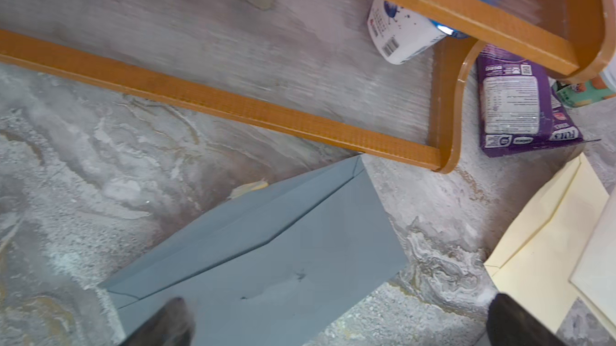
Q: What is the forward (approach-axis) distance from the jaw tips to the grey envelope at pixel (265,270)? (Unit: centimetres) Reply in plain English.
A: 11.7 cm.
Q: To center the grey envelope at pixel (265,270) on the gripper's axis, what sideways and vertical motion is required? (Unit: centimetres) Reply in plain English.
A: You'd move 6.1 cm left and 11.8 cm down.
